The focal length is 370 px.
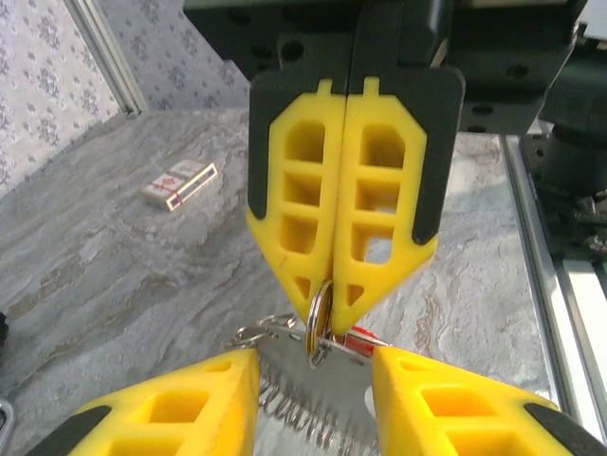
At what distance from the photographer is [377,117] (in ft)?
0.283

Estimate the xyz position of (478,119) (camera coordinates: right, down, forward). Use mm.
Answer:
(58, -37, 125)

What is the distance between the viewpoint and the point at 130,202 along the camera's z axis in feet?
1.655

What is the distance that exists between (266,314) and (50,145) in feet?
1.905

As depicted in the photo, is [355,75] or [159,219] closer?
[355,75]

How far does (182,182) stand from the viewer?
48.5 cm

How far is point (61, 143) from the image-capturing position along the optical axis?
68.0 centimetres

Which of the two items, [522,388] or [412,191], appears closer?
[412,191]

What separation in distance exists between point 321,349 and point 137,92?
0.864m

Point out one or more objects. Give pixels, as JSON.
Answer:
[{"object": "keyring", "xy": [315, 324]}]

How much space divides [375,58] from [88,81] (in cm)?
82.9

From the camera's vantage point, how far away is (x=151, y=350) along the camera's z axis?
0.326 meters

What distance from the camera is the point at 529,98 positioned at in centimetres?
11.2

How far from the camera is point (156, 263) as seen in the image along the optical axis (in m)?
0.407

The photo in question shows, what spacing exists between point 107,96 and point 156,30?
0.181 metres

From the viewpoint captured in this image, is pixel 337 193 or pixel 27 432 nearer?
pixel 337 193

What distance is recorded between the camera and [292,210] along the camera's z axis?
97mm

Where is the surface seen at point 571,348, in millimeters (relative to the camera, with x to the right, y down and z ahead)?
(192, 87, 268)
